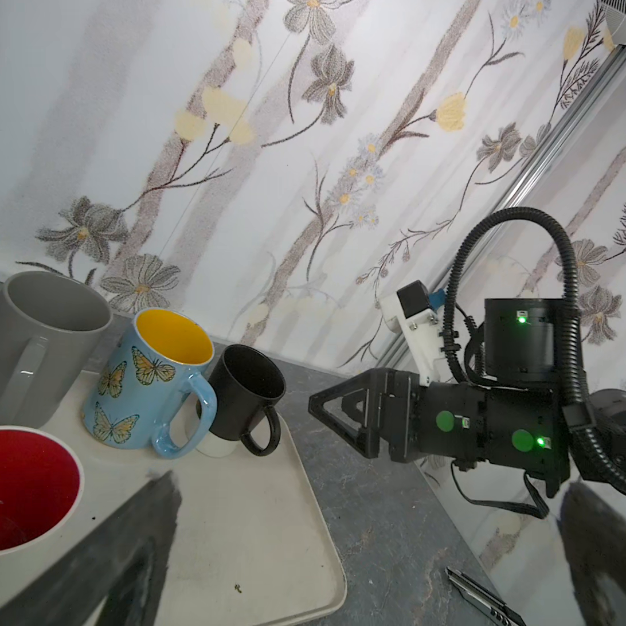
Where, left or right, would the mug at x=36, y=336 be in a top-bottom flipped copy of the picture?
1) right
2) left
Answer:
2
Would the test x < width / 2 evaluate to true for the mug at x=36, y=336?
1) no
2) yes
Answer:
2
